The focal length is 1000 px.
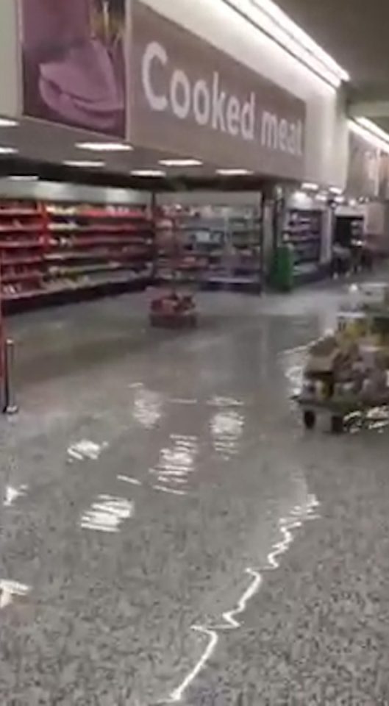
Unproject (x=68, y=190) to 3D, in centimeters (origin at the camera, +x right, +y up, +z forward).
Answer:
(-214, 275, 1689)

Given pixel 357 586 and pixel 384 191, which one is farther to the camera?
pixel 384 191

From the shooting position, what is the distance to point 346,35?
42.0ft

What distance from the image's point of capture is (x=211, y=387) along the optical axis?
8.09m

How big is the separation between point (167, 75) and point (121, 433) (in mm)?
3532

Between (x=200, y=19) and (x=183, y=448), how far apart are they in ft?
16.5

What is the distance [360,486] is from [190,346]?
232 inches

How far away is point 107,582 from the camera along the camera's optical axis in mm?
3676

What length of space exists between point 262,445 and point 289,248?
14.2m

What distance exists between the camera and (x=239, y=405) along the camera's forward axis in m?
7.32

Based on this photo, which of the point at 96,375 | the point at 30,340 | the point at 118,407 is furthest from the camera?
the point at 30,340

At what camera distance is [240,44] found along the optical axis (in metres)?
10.6

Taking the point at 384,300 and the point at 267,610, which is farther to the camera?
the point at 384,300

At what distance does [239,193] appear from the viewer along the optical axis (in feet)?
58.8

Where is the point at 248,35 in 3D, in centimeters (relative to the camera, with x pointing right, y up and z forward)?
(59, 347, 1094)

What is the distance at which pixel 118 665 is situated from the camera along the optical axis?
118 inches

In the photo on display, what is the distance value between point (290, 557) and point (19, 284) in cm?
1206

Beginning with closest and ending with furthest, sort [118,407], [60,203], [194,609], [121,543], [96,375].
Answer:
[194,609]
[121,543]
[118,407]
[96,375]
[60,203]

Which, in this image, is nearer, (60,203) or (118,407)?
(118,407)

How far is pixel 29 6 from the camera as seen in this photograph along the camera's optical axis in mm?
6141

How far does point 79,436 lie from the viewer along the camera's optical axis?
621 cm

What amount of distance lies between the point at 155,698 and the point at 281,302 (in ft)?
48.0

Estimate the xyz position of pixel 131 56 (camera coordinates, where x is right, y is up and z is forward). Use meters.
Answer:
(-0.48, 2.29, 7.73)
